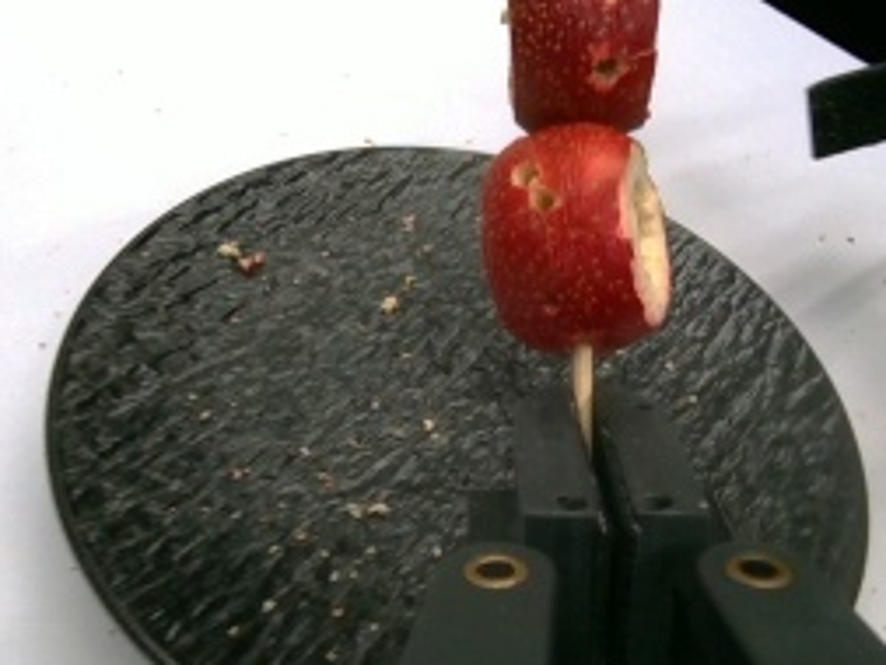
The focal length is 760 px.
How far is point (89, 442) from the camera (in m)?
0.17
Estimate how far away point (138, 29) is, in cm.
31.7
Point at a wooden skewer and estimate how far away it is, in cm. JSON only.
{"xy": [583, 362], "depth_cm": 9.9}
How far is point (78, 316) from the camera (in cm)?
18.3
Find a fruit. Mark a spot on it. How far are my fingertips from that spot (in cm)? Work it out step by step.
Where the fingertips would meet: pixel (569, 456), depth ≈ 11.4 cm
Fruit: pixel (583, 29), depth ≈ 9.3 cm
Forward = object depth − fingertip depth = 9.3 − 11.4 = -2.1 cm
Right of the fingertips ≈ 0.0 cm
Down from the fingertips ≈ -5.4 cm
Straight-line distance = √(forward² + right² + down²) = √((-2.1)² + 0.0² + (-5.4)²) = 5.8 cm
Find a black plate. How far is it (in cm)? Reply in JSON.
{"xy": [278, 428], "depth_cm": 18.9}
